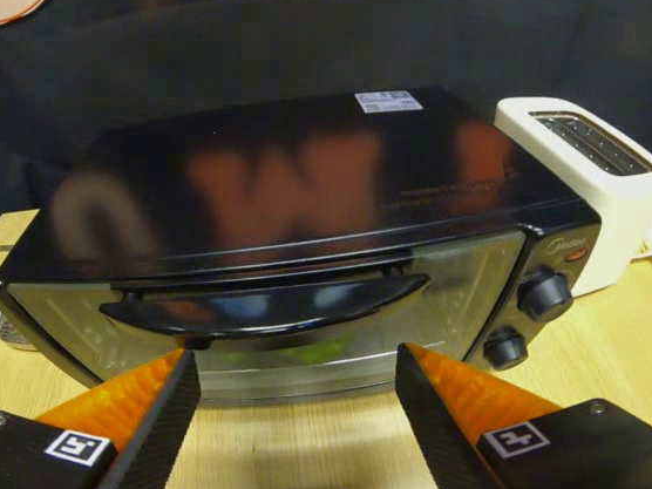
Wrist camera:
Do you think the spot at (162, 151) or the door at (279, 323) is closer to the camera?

door at (279, 323)

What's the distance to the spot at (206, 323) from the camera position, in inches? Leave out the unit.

5.1

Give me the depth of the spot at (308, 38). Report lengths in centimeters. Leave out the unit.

48.7

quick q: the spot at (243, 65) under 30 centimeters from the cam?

No.

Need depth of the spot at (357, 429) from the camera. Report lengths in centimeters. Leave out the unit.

26.1

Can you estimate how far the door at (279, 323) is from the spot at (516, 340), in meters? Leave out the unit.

0.185

